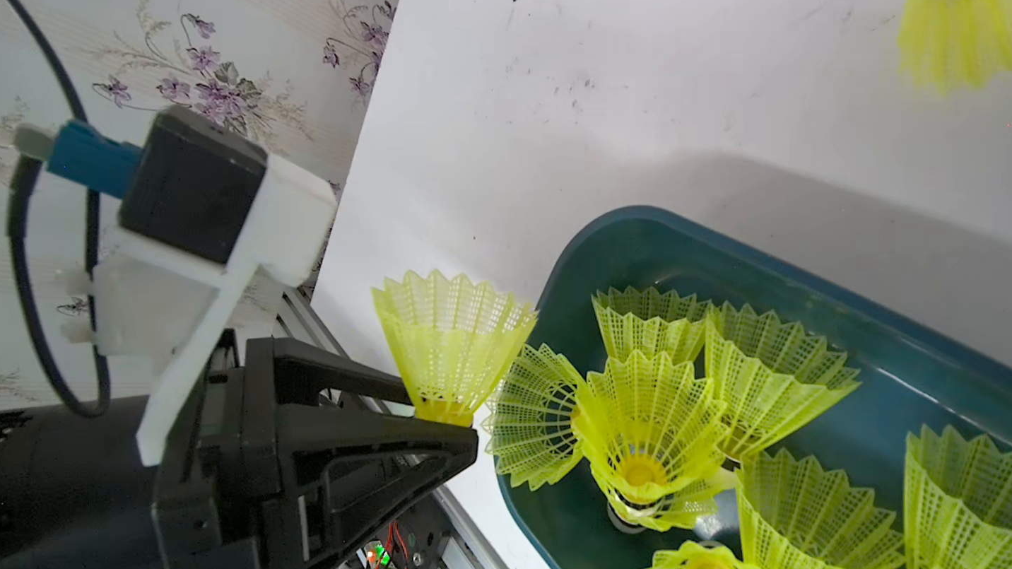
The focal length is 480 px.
Q1. Camera distance of the yellow-green shuttlecock located at (x=456, y=329) in m? Leave out the unit.
A1. 0.199

Q2. Set the gripper width for the yellow-green shuttlecock located at (x=456, y=329): how wide is it in m? Leave out the unit.
A2. 0.059

